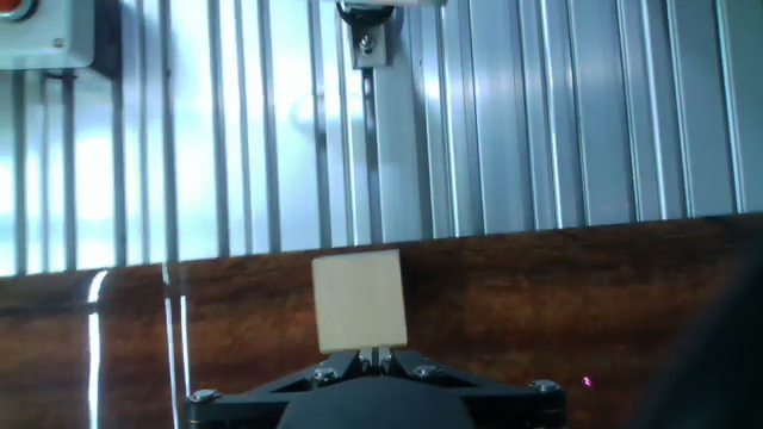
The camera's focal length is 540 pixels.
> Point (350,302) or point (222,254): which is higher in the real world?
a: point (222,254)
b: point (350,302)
b
